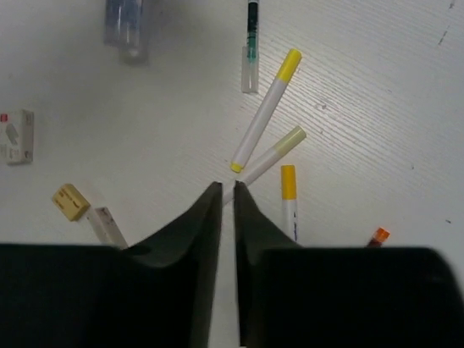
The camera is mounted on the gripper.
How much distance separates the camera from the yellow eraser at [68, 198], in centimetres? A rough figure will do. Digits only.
33
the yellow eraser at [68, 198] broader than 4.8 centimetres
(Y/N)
N
